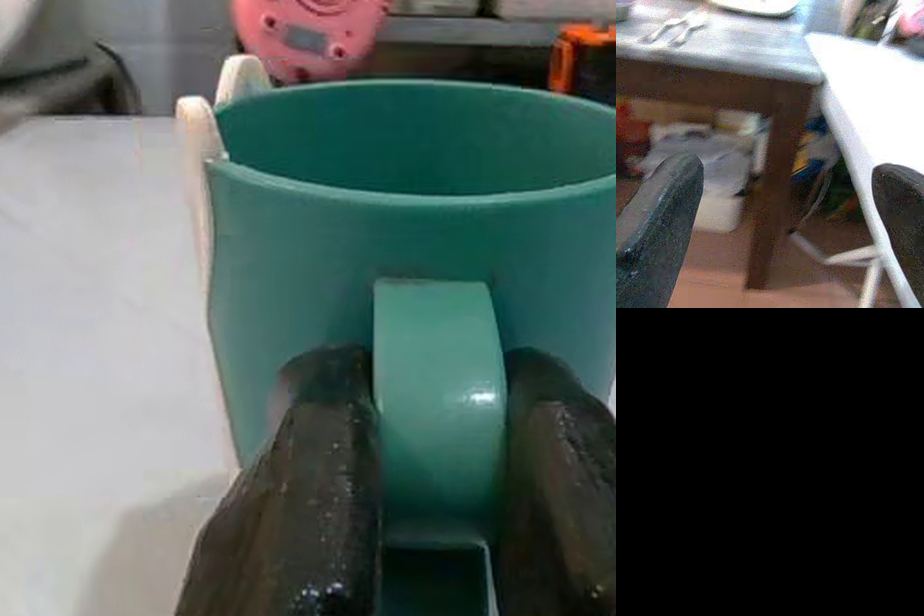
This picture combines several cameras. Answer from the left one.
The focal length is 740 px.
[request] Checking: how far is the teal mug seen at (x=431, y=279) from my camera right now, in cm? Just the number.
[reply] 9.5
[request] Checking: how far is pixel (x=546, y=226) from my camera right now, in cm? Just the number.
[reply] 9.4
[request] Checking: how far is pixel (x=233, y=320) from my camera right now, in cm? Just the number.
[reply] 12.4
